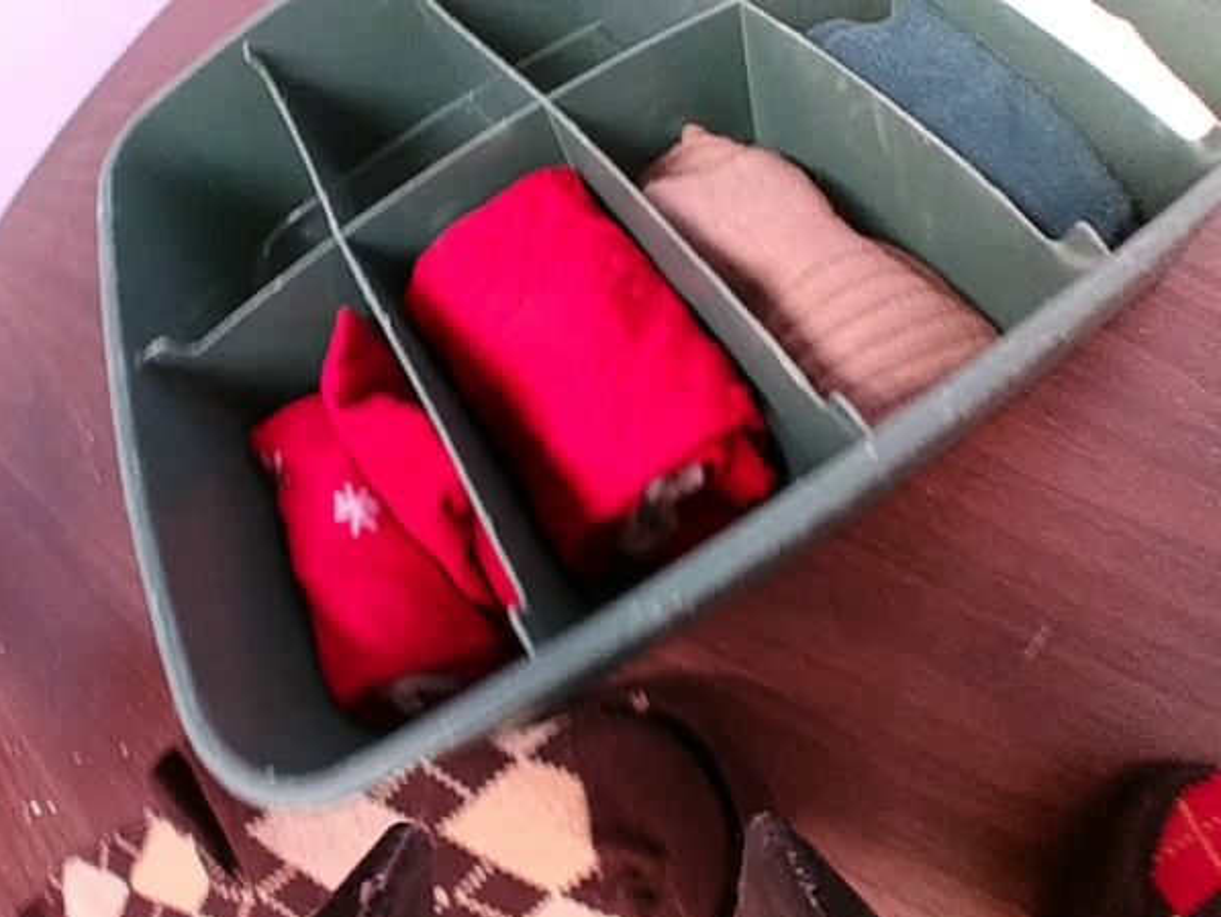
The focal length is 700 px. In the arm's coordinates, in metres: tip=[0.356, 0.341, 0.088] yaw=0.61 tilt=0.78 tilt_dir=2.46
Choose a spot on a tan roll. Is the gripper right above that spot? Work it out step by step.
Tan roll: pixel (813, 268)
Spot straight below the gripper: (652, 812)
Error right in the picture ≈ 0.044 m
Error up in the picture ≈ 0.103 m
Picture right, in the arm's axes = (cos(yaw), sin(yaw)) = (cos(0.61), sin(0.61)) = (0.820, 0.573)
Picture up, in the arm's axes = (-sin(yaw), cos(yaw)) = (-0.573, 0.820)
Move = error right × picture right + error up × picture up = 0.044 × (0.820, 0.573) + 0.103 × (-0.573, 0.820) = (-0.023, 0.110) m
New position = tip + move = (0.356, 0.341) + (-0.023, 0.110) = (0.333, 0.451) m
Distance to move = √((-0.023)² + 0.110²) = 0.112 m
Lined up (within 0.02 m)? 0.112 ≥ 0.02, so no
